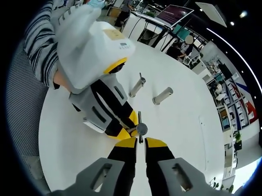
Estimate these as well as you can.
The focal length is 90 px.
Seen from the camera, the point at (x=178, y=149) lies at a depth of 206 millimetres.
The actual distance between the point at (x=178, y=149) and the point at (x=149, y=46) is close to 532 millimetres.
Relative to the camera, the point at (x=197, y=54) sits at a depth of 1792 millimetres.
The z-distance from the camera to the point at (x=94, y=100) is 100 millimetres.
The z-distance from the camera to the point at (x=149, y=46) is 450 millimetres.
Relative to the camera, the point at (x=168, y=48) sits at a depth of 1849 millimetres.
